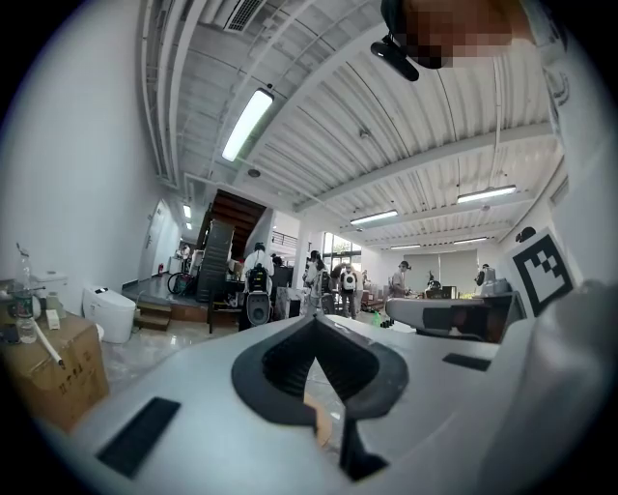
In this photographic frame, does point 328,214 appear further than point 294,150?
Yes

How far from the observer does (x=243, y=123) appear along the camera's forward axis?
1176 millimetres

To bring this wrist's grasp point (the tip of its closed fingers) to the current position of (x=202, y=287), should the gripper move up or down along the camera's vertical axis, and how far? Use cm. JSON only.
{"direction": "down", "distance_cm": 75.4}

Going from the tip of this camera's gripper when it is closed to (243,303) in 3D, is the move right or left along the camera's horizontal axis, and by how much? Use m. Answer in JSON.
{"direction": "left", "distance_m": 1.003}

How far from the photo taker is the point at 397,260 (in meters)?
5.03

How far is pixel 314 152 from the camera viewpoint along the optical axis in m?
1.96

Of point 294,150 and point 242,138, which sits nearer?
point 242,138

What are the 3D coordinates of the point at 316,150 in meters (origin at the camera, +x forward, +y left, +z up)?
(1.920, -0.071, 1.384)

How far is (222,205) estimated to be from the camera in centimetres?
317.6

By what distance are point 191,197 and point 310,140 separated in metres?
3.15

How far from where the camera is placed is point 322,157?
2047 mm

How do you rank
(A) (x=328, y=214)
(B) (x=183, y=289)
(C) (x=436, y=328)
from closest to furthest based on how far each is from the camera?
1. (C) (x=436, y=328)
2. (B) (x=183, y=289)
3. (A) (x=328, y=214)

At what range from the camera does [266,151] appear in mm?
1983

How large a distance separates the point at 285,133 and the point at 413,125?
1.63 meters

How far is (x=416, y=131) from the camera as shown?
1.29m

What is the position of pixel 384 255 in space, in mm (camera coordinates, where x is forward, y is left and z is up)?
(5323, -2856, -427)

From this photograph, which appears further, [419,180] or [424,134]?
[419,180]

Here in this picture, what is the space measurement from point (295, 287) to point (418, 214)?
140.62 inches

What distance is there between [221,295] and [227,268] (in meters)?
0.58

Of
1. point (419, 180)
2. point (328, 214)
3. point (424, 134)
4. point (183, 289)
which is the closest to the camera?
point (424, 134)

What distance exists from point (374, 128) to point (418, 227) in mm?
3708

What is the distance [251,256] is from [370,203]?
2.75m

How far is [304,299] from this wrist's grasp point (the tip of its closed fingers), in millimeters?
3153

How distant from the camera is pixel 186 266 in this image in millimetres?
4990

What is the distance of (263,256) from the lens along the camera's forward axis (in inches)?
83.72

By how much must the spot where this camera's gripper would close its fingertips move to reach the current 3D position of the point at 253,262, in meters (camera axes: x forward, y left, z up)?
(1.926, 0.852, -0.205)

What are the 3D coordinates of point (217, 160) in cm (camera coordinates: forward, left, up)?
(210.5, 165.2, 149.8)
